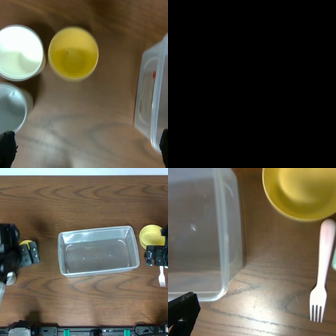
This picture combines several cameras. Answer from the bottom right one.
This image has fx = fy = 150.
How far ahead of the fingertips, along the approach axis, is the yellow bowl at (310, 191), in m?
0.176m
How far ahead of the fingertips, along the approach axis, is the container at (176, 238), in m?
0.181m
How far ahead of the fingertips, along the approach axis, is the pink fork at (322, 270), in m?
0.129m
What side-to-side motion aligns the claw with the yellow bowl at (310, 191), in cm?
6.3cm right
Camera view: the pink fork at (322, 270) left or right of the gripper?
right
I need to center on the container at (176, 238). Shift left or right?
left
